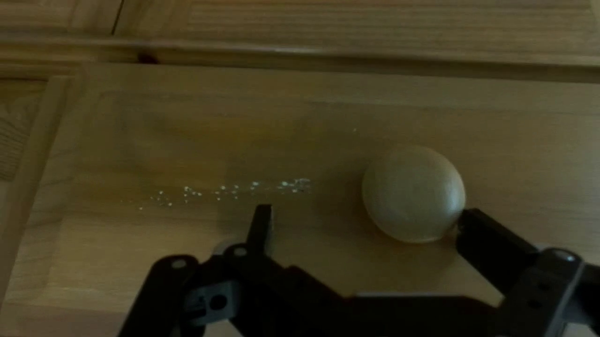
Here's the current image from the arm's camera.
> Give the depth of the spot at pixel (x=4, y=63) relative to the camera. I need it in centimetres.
24.2 cm
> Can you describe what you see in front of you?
I see a light brown wooden panel, like a drawer or cabinet front, with a round knob on it. A line of small pale specks runs across the wood to the left of the knob. My black gripper fingers reach in from the bottom and right of the view.
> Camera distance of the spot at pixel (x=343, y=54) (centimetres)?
21.8 cm
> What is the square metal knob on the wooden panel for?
The knob is round and looks wooden, likely for pulling.
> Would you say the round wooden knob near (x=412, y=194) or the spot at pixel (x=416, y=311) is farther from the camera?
the round wooden knob near (x=412, y=194)
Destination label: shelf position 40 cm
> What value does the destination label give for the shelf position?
The label gives a shelf position of 40 cm.
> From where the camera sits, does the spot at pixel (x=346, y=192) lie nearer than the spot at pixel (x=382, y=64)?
yes
